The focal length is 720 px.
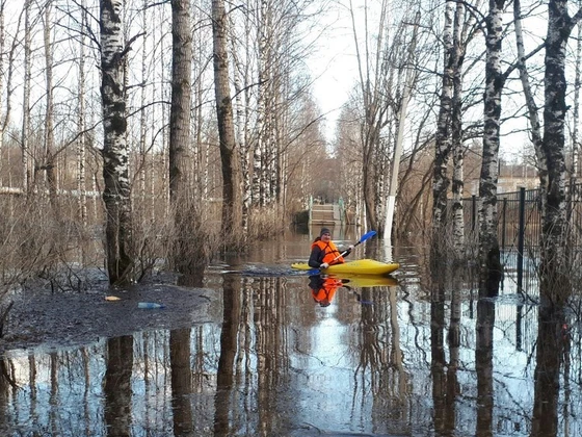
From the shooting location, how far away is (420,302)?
1180cm

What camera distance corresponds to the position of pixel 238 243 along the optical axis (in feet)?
73.6

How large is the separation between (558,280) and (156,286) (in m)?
6.66

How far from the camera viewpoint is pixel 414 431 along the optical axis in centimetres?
482

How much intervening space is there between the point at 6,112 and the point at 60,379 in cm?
1651

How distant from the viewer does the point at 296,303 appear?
469 inches

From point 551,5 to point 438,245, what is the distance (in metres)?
8.80

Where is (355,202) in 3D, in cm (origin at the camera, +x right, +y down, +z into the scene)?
(489, -119, 5399)

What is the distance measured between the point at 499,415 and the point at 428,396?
706mm

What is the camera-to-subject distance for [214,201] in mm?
21518

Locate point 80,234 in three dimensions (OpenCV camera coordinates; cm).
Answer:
(-367, 31, 1318)

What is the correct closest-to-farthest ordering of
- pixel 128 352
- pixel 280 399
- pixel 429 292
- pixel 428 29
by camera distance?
1. pixel 280 399
2. pixel 128 352
3. pixel 429 292
4. pixel 428 29

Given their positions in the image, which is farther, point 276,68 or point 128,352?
point 276,68

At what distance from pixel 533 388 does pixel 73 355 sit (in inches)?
176

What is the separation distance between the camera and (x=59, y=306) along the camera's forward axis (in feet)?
33.2

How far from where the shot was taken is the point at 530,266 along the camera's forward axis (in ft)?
38.2

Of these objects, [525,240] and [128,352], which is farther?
[525,240]

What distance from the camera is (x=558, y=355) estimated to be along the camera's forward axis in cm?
739

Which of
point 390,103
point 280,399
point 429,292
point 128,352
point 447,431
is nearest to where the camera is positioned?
point 447,431

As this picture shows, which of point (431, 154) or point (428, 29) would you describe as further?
point (431, 154)

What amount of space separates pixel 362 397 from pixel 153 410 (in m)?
1.63

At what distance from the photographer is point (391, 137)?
29.3 meters

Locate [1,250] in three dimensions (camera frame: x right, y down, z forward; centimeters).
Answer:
(-298, 35, 786)
